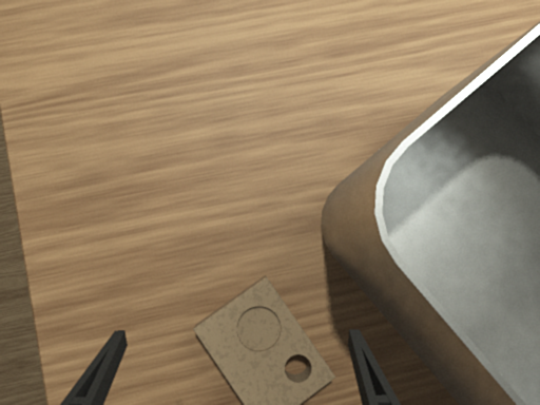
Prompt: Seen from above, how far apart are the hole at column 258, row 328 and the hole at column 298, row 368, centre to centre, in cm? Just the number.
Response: 4

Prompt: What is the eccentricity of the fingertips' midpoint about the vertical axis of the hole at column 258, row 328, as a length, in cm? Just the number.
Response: 3

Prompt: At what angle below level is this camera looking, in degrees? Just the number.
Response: 84

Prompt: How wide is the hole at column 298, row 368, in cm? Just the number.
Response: 2

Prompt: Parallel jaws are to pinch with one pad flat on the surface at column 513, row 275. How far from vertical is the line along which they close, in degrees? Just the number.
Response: 0

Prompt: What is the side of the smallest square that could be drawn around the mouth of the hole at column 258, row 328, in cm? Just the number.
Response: 3

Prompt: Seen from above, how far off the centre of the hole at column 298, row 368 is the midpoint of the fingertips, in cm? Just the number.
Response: 6

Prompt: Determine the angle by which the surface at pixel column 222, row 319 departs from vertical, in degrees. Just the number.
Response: 89

